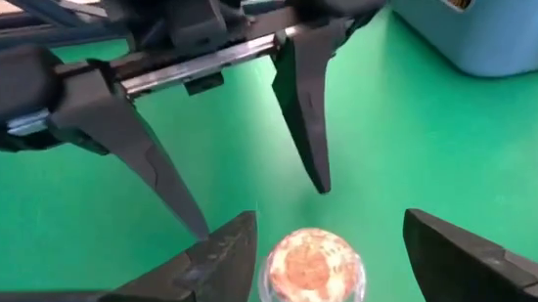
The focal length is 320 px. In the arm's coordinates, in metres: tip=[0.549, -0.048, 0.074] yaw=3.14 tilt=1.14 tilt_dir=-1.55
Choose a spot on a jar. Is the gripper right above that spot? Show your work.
Jar: at (312, 281)
Where the gripper would land: (328, 235)
Error right in the picture: about -0.006 m
Error up in the picture: about -0.016 m
Picture right, in the arm's axes = (cos(yaw), sin(yaw)) = (cos(3.14), sin(3.14)) = (-1.000, 0.002)
Picture up, in the arm's axes = (-sin(yaw), cos(yaw)) = (-0.002, -1.000)
Move = error right * picture right + error up * picture up = -0.006 * (-1.000, 0.002) + (-0.016) * (-0.002, -1.000) = (0.006, 0.016) m
Goal = tip + move = (0.549, -0.048) + (0.006, 0.016) = (0.555, -0.032) m
Distance to move = sqrt(0.006^2 + 0.016^2) = 0.017 m
Lined up (within 0.02 m)? 0.017 < 0.02, so yes
